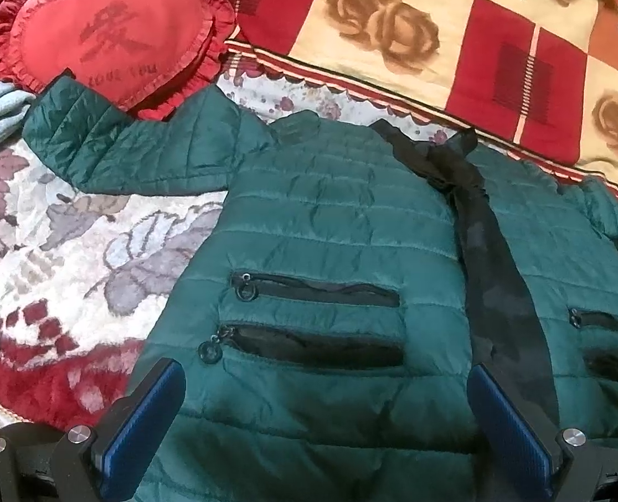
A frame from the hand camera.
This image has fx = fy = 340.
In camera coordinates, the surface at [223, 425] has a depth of 16 cm.
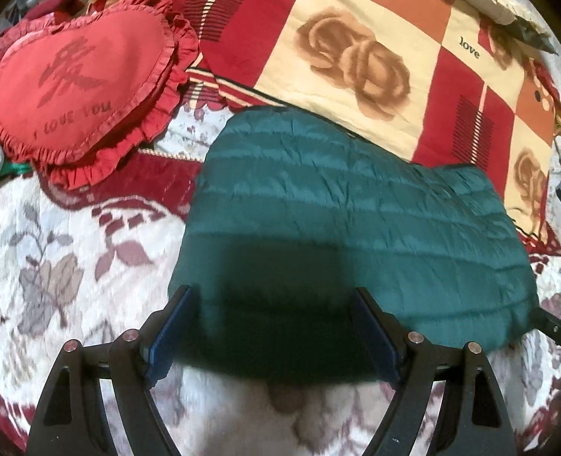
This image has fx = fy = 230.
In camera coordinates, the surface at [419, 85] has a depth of 28 cm.
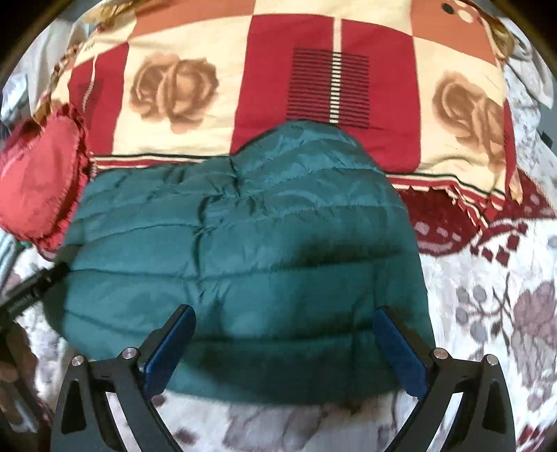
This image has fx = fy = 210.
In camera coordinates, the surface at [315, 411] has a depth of 12 cm.
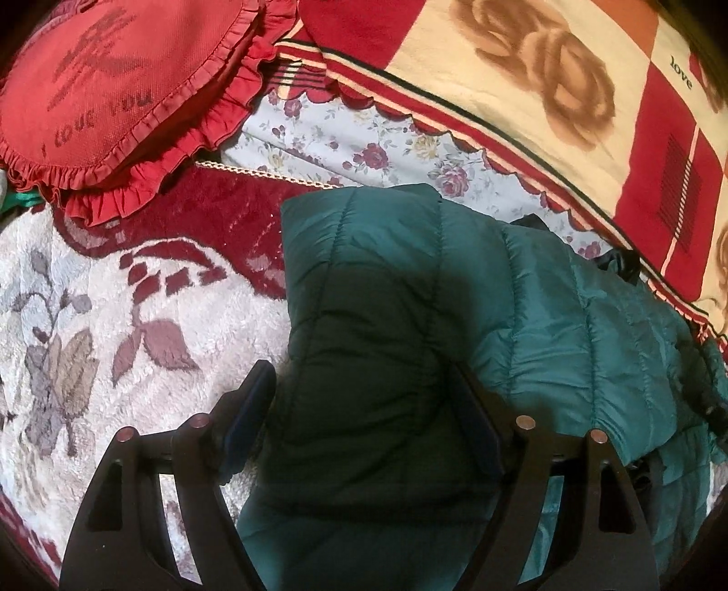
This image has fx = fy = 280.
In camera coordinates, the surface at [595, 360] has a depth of 10 cm.
